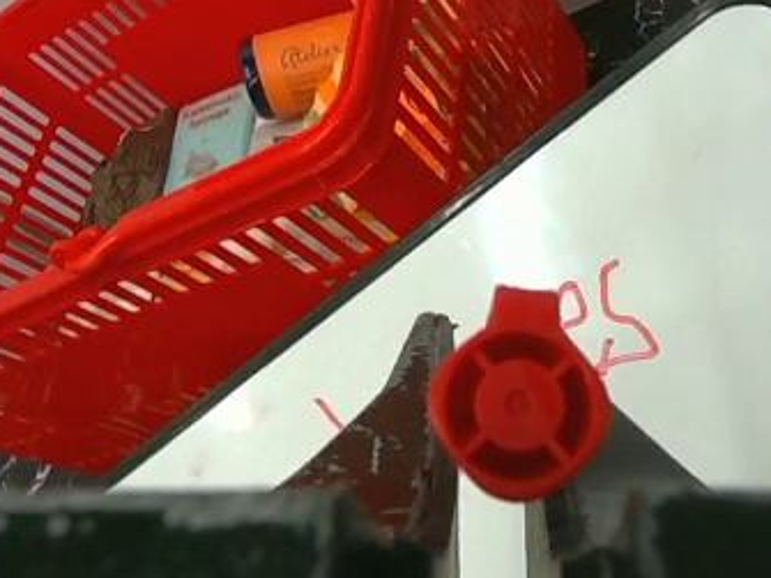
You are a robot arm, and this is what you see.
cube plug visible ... no
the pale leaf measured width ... no pale leaf visible
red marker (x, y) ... (521,408)
